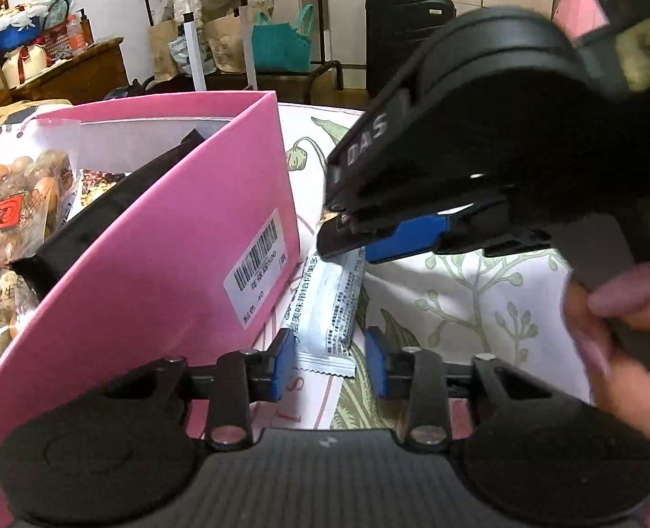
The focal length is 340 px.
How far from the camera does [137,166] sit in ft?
0.702

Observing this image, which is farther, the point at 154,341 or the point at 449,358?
the point at 449,358

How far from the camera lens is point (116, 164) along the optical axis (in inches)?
8.79

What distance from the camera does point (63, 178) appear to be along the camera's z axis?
13.1 centimetres

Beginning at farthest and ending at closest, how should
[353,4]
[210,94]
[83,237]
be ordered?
1. [353,4]
2. [210,94]
3. [83,237]

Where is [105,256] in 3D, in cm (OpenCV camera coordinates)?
(-6.1, -0.2, 8.1)

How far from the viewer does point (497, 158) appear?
0.213ft

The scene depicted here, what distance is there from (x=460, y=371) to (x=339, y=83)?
1704 mm

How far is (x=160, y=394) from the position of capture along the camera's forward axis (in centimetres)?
7.2

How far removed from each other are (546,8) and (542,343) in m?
1.667

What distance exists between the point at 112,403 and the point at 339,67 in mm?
1685

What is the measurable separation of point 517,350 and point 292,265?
139 mm

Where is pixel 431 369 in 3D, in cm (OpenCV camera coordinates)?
(2.9, 2.9, 8.8)

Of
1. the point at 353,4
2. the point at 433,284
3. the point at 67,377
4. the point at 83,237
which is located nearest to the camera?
the point at 67,377

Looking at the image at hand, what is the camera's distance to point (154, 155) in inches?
7.81

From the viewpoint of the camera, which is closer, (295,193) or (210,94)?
(210,94)

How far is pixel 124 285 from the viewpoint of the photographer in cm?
8.9

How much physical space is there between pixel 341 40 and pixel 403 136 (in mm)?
1642

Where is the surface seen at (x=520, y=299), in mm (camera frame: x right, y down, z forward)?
(115, 21, 178)

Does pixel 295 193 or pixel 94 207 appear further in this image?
pixel 295 193

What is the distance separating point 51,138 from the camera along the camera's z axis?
0.232 metres

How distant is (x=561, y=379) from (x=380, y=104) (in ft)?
0.537

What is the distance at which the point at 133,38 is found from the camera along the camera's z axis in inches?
50.53
